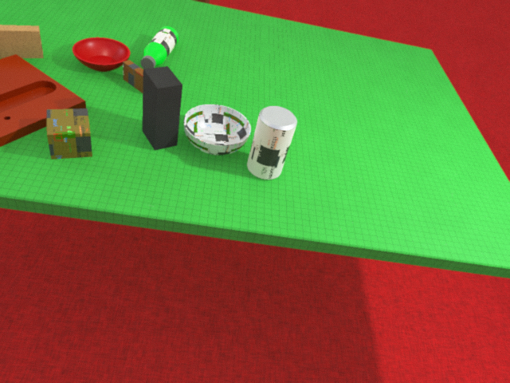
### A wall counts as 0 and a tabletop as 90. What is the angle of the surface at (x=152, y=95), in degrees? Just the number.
0

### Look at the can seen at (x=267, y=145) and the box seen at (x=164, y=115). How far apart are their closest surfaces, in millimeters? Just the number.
136

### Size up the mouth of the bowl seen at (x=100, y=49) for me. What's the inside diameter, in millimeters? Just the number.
109

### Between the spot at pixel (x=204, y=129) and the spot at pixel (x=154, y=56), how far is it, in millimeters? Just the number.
236

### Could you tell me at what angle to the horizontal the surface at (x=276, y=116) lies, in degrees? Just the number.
0

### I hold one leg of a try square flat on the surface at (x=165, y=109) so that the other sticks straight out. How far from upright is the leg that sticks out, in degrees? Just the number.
90

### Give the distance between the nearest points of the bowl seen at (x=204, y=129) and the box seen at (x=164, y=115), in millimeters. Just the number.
11

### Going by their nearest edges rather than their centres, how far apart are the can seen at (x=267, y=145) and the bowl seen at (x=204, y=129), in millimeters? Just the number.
16

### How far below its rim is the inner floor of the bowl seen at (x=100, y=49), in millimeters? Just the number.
29

